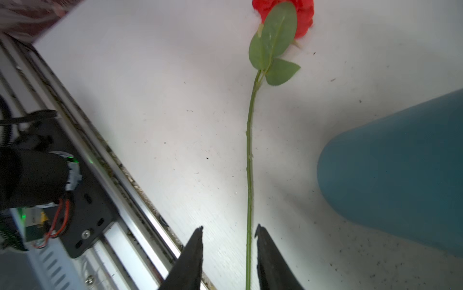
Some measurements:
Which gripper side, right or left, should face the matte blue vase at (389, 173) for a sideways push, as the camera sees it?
Right.
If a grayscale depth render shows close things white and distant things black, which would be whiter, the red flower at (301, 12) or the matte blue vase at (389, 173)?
The matte blue vase.
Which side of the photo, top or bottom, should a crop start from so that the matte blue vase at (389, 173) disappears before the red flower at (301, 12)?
Bottom.
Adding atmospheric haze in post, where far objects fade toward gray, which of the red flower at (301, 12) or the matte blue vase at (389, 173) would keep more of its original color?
The matte blue vase.
